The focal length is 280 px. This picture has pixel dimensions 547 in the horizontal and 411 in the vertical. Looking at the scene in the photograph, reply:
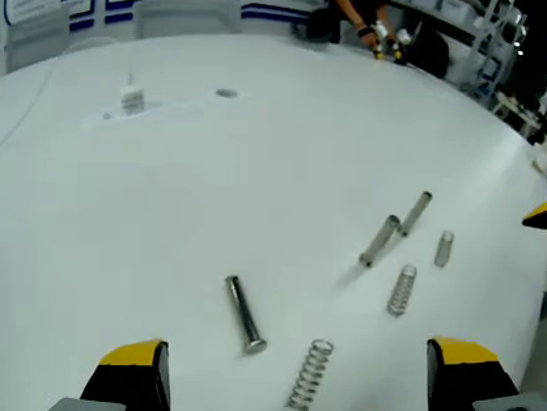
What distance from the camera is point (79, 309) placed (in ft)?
0.53

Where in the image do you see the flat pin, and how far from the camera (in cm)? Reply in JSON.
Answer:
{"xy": [244, 317], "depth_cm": 17.9}

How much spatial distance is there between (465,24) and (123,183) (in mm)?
2783

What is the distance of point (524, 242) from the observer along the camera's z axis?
1.082 ft

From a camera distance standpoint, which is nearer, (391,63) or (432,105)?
(432,105)

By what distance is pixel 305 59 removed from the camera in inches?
30.94

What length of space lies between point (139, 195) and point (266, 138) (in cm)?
19.0

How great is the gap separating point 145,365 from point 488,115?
1.63 metres

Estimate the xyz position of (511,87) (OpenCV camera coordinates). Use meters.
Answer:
(4.534, -2.387, 3.533)

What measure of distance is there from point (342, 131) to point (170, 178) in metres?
0.29

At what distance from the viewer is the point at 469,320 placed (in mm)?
212

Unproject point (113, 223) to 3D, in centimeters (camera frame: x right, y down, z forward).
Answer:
(-14.8, 1.5, 22.6)

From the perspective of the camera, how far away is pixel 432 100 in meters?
0.83

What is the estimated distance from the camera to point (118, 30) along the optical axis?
4.704 ft

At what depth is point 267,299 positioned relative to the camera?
205 mm

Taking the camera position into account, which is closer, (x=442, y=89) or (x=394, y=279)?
(x=394, y=279)

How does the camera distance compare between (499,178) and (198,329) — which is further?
(499,178)

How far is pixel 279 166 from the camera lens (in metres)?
0.33
